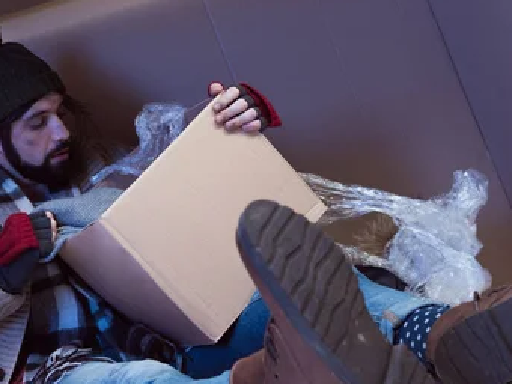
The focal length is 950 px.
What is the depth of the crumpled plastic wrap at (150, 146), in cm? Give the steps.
Opposite edges: (89, 187), (191, 109)
Physical size ~ 20.7 cm
Size in the image = sqrt((191 - 89)**2 + (187 - 109)**2) = 128 px
Distance = focal length * physical size / size in the image = 950 * 20.7 / 128 = 153.6 cm
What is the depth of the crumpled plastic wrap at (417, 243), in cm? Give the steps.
Opposite edges: (304, 180), (488, 180)
Physical size ~ 28.3 cm
Size in the image = 488 - 304 = 184 px
Distance = focal length * physical size / size in the image = 950 * 28.3 / 184 = 146.1 cm
